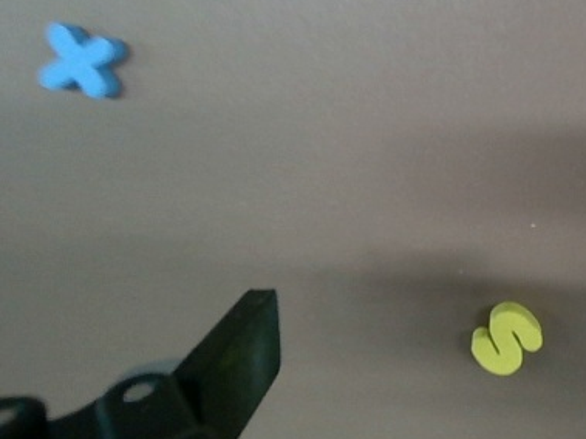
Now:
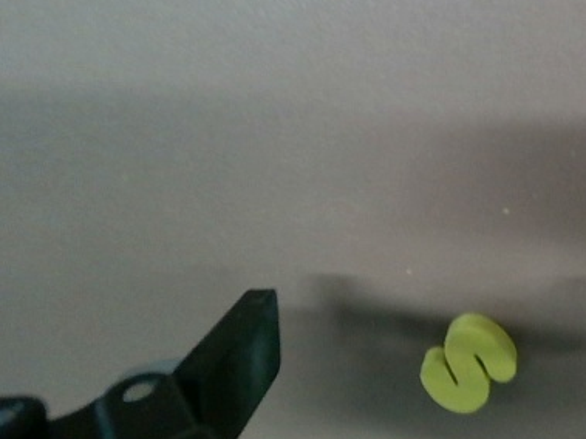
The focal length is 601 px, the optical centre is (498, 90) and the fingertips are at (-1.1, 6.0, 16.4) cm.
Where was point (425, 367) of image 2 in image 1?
[475, 342]
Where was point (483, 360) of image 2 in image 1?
[519, 335]
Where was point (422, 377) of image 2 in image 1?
[473, 349]
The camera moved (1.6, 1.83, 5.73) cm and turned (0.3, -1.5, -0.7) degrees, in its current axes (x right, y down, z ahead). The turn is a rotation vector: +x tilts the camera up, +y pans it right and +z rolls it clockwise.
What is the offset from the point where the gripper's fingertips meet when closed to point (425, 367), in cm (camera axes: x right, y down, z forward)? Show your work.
Match in image 1: (475, 342)
Lens distortion: small
Corrected for the turn = (475, 342) rotated by (-0.3, 1.5, 0.7) degrees = (488, 345)
Parallax in x = 488 - 425 = 63 px
Pixels from centre = 488 - 498 = -10 px
Depth = (focal length × move right - pixels from centre × move ahead) / parallax = (601 × 1.6 - (-10) × 5.73) / 63 = (961.6 - (-57.3)) / 63 = 1018.9 / 63 = 16.2 cm
Right of the camera = (x - centre x) × depth / focal length = (425 - 498) × 16.2 / 601 = -2.0 cm
Down from the camera = (y - centre y) × depth / focal length = (367 - 90) × 16.2 / 601 = 7.5 cm
Offset = (right, down, depth) - fingertips = (-2.0, 7.5, 16.2) - (-1.1, 6.0, 16.4) = (-0.9, 1.5, -0.2) cm
If I closed now, would that point be between the fingertips? maybe
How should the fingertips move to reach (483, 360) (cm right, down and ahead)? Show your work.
Match in image 1: (519, 335)
Lens distortion: small
Corrected for the turn = (519, 335) rotated by (-0.3, 1.5, 0.7) degrees = (532, 339)
Parallax in x = 532 - 483 = 49 px
Pixels from centre = 532 - 498 = 34 px
Depth = (focal length × move right - pixels from centre × move ahead) / parallax = (601 × 1.6 - 34 × 5.73) / 49 = (961.6 - 194.82) / 49 = 766.78 / 49 = 15.6 cm
Right of the camera = (x - centre x) × depth / focal length = (483 - 498) × 15.6 / 601 = -0.4 cm
Down from the camera = (y - centre y) × depth / focal length = (360 - 90) × 15.6 / 601 = 7.0 cm
Offset = (right, down, depth) - fingertips = (-0.4, 7.0, 15.6) - (-1.1, 6.0, 16.4) = (0.7, 1.0, -0.8) cm
If I closed now, would that point be between the fingertips? maybe
